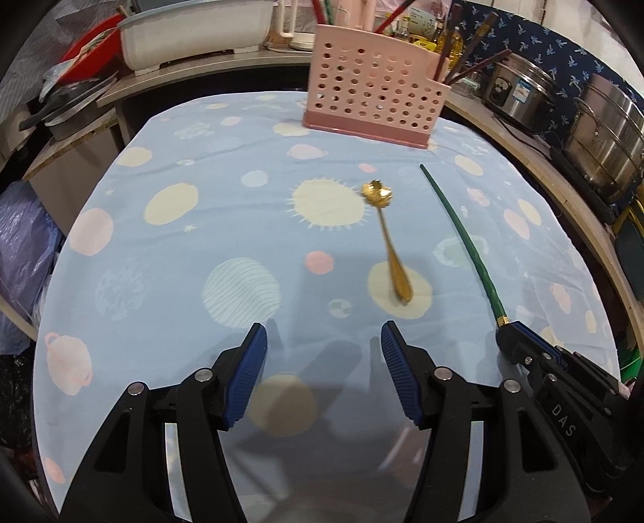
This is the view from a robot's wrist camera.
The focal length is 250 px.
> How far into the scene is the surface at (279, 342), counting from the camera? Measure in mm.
Looks like 130 millimetres.
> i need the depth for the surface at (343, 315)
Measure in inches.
Maybe 5.7 inches.
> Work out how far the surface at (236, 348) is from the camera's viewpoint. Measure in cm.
Its depth is about 9.5 centimetres.
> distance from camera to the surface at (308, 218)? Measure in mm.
Its depth is about 188 millimetres.
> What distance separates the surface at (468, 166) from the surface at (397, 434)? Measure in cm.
Straight line: 34.9 centimetres.
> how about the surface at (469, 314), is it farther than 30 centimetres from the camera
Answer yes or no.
No.
